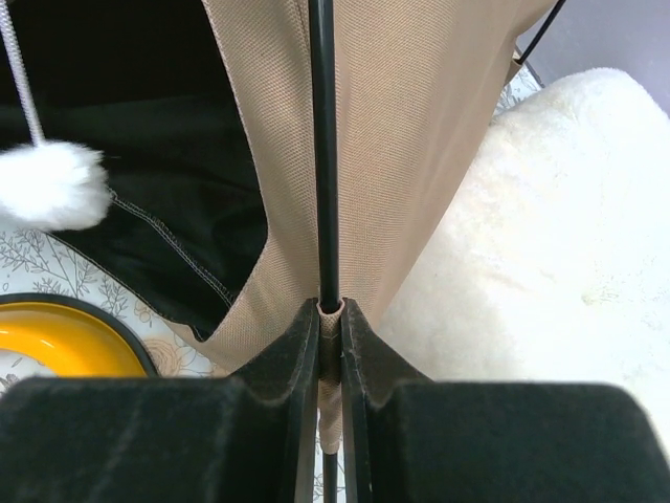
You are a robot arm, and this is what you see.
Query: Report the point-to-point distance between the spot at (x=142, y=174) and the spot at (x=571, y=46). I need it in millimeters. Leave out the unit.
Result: 440
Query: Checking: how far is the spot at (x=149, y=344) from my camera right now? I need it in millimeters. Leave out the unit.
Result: 320
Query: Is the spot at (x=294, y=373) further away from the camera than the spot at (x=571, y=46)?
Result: No.
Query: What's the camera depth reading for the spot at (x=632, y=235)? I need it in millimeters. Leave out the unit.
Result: 317
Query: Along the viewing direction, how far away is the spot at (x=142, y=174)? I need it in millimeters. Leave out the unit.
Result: 311
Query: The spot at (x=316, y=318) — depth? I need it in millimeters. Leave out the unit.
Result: 123
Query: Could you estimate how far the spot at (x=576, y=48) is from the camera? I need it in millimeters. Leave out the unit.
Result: 423
